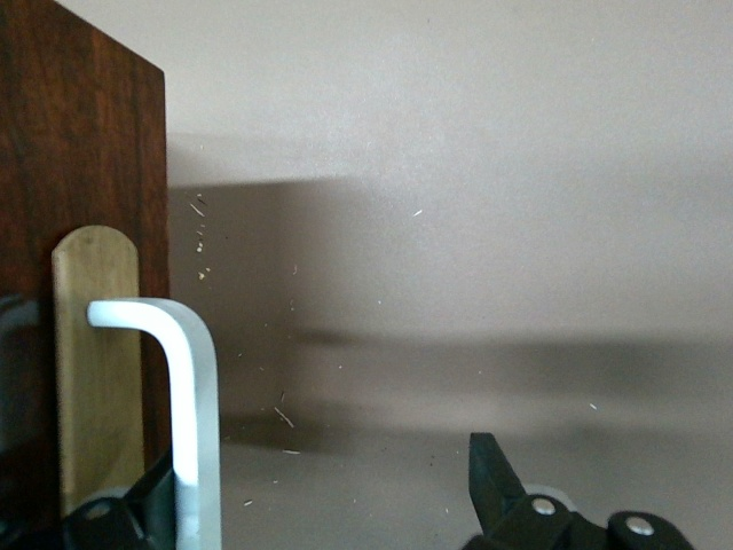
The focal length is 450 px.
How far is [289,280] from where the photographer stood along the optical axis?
274 mm

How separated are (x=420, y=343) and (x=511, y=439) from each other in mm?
74

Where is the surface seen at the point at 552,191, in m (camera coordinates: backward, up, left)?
(-0.238, 0.047, -0.098)

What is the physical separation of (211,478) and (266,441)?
166 millimetres

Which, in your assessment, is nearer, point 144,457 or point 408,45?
point 144,457

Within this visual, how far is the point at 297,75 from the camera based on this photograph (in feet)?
0.865

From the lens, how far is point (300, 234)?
27.0cm

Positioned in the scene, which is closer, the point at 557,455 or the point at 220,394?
the point at 557,455

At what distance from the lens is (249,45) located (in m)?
0.269

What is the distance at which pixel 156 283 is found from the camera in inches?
6.71

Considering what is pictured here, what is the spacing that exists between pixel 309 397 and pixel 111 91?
193 mm

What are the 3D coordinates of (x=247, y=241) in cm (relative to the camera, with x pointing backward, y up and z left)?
(-27.8, 2.4, 7.6)

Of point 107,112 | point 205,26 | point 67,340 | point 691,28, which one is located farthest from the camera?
point 205,26

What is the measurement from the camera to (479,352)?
25.2 centimetres

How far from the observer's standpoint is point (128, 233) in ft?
0.514

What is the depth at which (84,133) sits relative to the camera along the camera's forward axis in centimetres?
14.0

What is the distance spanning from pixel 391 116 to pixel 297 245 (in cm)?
9.4

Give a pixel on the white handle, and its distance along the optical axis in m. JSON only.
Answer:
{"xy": [189, 401], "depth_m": 0.119}
